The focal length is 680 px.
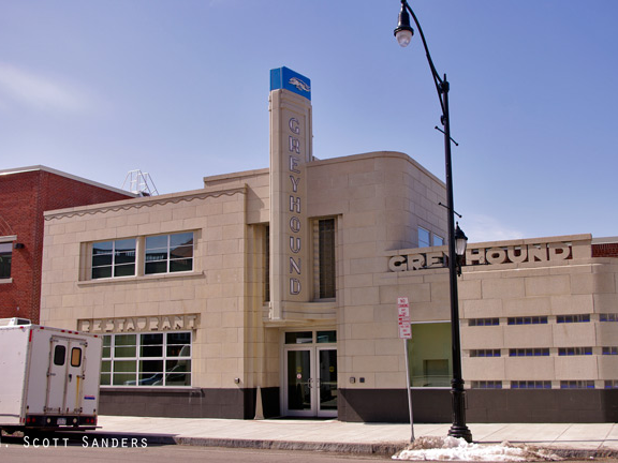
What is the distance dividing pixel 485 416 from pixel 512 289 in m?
3.35

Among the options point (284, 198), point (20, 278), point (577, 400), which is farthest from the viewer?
point (20, 278)

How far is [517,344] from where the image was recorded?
17.3m

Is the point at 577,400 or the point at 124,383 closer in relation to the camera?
the point at 577,400

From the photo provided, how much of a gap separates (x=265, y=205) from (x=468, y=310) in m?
7.11

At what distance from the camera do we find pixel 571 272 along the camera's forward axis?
16949mm

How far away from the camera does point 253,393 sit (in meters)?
20.8

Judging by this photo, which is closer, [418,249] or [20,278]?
[418,249]

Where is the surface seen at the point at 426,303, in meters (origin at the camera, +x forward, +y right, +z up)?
(18.54, 3.23, -1.99)

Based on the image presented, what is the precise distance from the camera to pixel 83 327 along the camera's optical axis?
24.2m

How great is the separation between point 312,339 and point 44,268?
36.3 feet

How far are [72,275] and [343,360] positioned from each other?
11.1 m

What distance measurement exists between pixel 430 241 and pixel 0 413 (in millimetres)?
13411

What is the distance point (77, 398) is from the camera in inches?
675

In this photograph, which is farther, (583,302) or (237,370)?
(237,370)

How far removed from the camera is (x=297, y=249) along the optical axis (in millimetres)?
20006

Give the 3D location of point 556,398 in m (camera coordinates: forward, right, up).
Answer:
(16.83, 6.18, -4.17)

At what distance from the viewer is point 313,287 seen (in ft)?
67.6

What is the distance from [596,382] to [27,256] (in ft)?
69.5

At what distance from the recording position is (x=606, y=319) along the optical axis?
16.6 metres

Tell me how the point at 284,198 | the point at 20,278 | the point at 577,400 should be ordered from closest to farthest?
the point at 577,400, the point at 284,198, the point at 20,278

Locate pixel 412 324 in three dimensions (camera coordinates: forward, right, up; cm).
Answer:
(1896, 291, -261)

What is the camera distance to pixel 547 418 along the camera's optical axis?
16.8 metres
